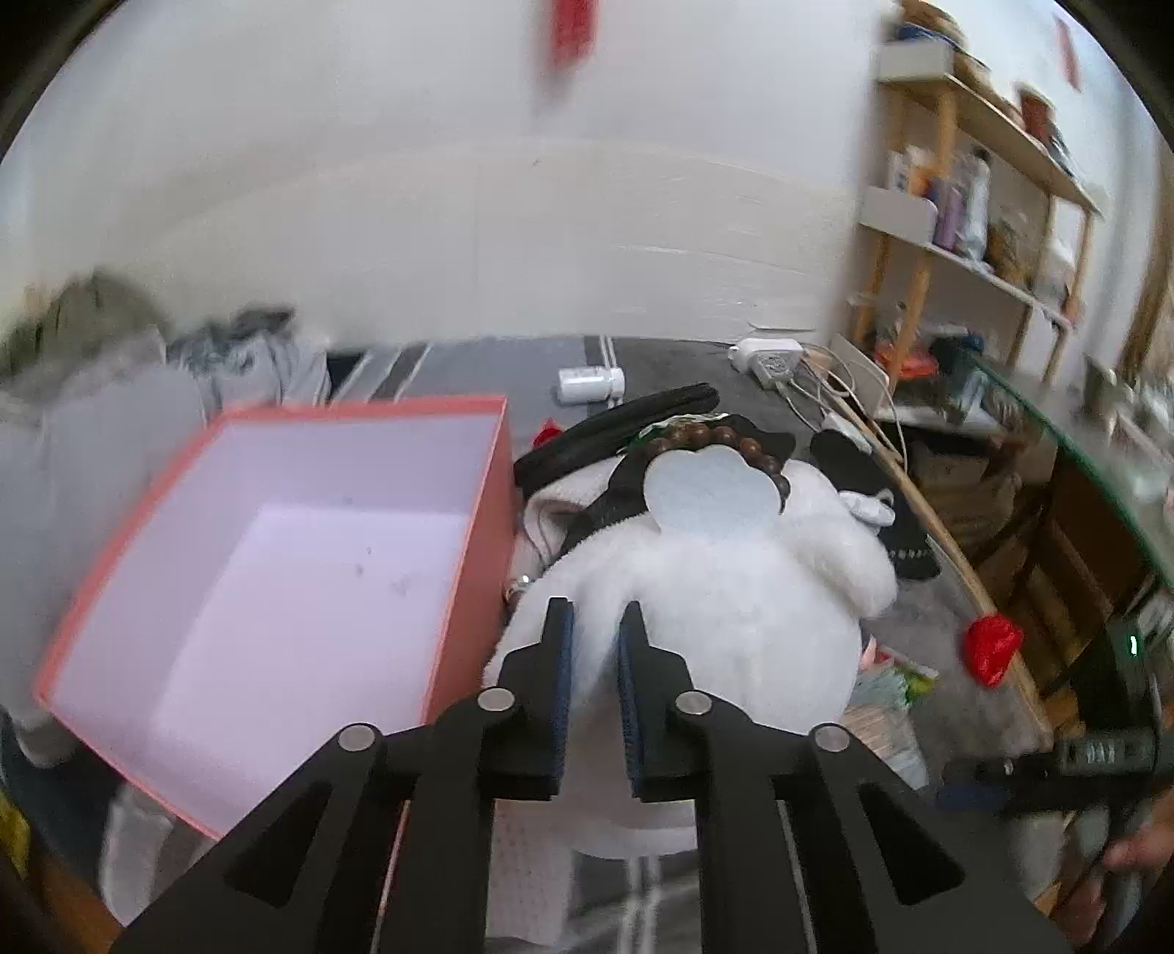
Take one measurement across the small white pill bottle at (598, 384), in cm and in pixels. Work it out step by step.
True span ≈ 8.2 cm
Opposite edges: (556, 388), (624, 382)
Span in the image = √((624 - 556)² + (388 - 382)²) = 68 px
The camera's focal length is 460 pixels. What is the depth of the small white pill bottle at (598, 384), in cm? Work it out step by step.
Depth = focal length × true span / span in the image = 460 × 8.2 / 68 = 55.5 cm
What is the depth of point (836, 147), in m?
0.505
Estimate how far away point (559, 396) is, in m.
0.525
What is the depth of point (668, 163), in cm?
55.1
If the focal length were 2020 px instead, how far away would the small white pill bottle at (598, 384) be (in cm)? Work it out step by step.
Depth = focal length × true span / span in the image = 2020 × 8.2 / 68 = 243.6 cm
